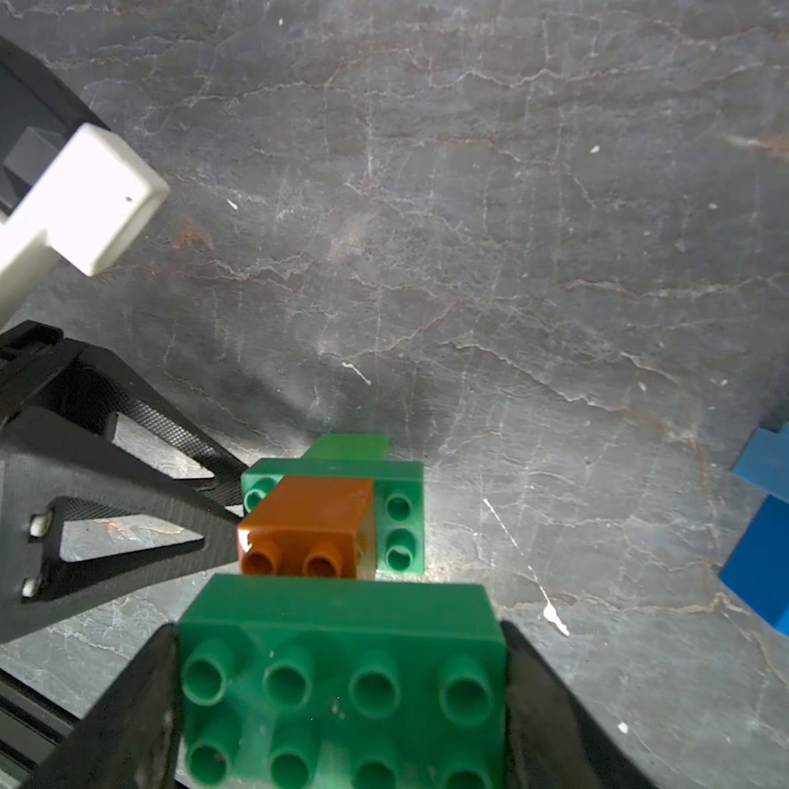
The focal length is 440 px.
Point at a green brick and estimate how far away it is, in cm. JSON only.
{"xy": [343, 680], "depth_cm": 8.3}
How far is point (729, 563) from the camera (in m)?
0.18
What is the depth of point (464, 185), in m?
0.18
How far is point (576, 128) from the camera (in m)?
0.17
